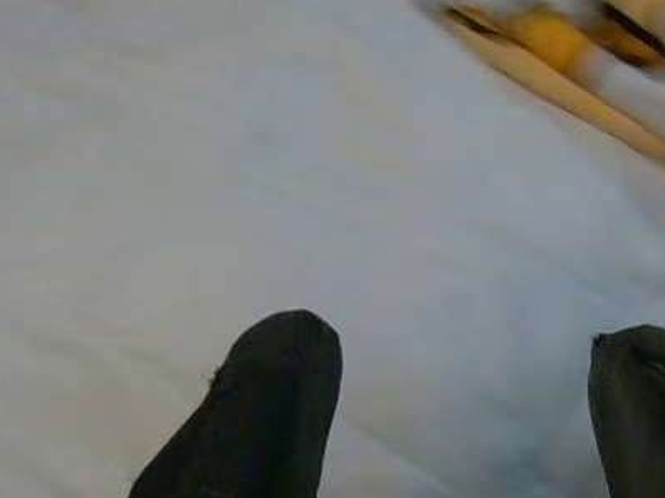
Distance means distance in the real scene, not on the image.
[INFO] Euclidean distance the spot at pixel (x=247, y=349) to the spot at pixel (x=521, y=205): 9.7 in.
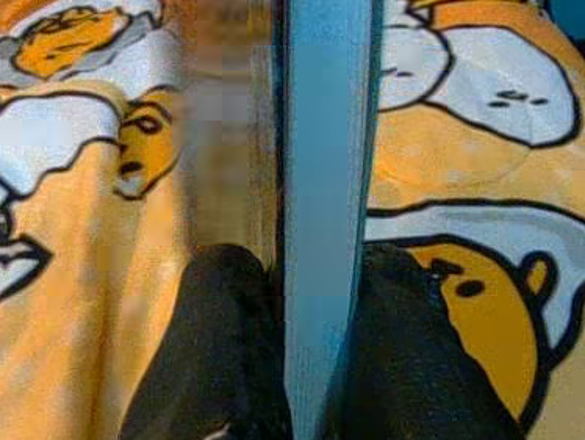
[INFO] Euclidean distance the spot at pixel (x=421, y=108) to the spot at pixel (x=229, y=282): 13.0 in.
